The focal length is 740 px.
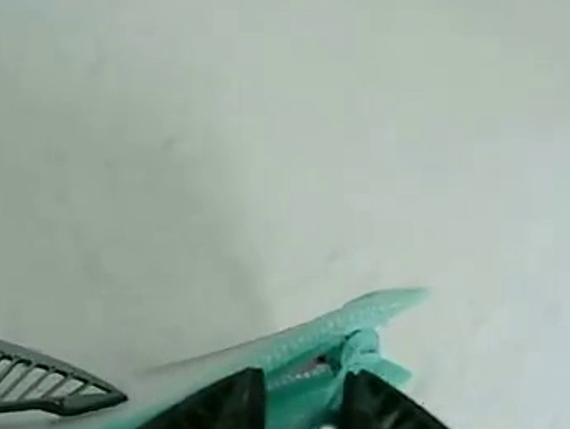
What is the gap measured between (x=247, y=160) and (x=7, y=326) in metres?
0.13

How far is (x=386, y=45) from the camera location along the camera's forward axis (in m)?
0.40

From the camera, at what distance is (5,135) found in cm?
34.8

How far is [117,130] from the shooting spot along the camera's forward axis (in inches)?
14.09

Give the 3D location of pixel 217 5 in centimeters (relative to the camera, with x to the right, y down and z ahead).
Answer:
(-3.4, -10.6, 39.0)

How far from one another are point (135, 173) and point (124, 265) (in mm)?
45

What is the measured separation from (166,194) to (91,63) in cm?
7.6

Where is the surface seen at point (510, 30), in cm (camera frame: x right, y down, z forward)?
(12.4, -10.1, 41.3)

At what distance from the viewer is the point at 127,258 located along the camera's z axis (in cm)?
33.7

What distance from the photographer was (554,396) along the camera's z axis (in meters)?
0.35

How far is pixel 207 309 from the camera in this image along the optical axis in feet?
1.10

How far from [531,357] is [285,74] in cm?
18.6

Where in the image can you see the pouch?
(316,341)

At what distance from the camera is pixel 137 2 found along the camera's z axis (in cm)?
38.3

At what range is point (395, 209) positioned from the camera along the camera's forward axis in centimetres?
36.7
